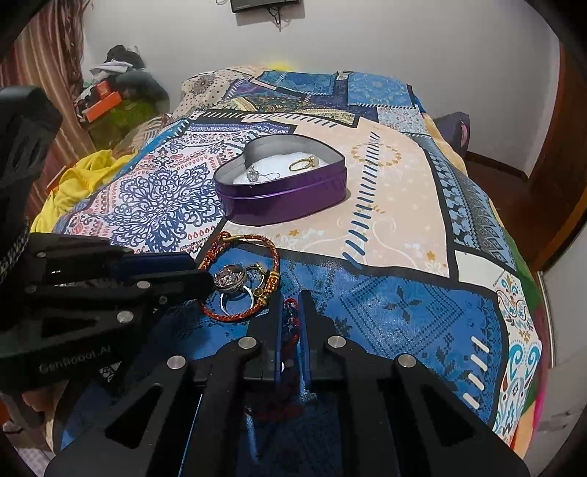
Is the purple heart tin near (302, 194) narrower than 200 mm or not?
Yep
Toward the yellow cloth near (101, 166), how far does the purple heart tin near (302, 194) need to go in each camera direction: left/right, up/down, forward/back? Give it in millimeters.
Left 607 mm, up 213 mm and forward 363 mm
